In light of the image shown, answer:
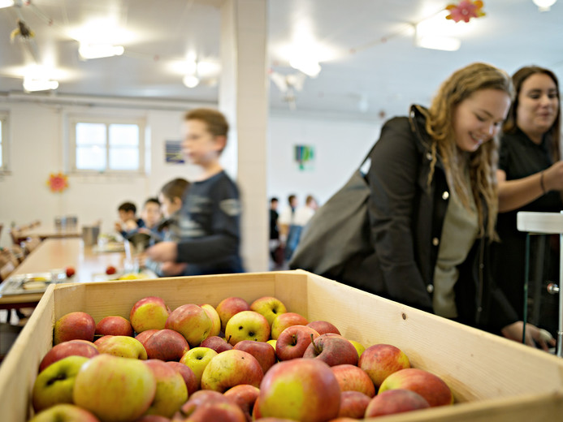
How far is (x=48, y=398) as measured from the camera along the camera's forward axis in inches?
22.5

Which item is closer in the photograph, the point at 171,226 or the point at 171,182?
the point at 171,226

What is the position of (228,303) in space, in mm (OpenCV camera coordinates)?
(-112, 196, 984)

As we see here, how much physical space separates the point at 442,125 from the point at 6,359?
1.43 metres

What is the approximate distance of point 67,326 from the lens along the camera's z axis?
820mm

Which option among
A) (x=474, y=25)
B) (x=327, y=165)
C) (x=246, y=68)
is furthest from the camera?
(x=327, y=165)

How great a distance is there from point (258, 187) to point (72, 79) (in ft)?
17.9

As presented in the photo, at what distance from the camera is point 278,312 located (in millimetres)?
1002

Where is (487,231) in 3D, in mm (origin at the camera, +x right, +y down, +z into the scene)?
(735, 74, 1636)

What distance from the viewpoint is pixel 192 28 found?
5.64m

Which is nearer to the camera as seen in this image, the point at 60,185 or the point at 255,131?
the point at 255,131

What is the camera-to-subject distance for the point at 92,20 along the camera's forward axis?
544cm

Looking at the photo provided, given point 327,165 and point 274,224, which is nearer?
point 274,224

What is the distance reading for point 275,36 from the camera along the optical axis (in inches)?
230

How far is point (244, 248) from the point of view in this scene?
14.5 ft

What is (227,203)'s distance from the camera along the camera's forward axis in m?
2.10

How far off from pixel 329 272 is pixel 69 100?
368 inches

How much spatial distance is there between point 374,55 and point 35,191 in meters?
7.15

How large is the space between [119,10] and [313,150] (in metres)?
6.82

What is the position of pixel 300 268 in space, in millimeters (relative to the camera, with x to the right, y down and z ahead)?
(64, 196, 1580)

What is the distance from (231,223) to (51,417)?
160 cm

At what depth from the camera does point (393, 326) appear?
78cm

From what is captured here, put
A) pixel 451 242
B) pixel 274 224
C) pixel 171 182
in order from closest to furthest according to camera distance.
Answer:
pixel 451 242 → pixel 171 182 → pixel 274 224
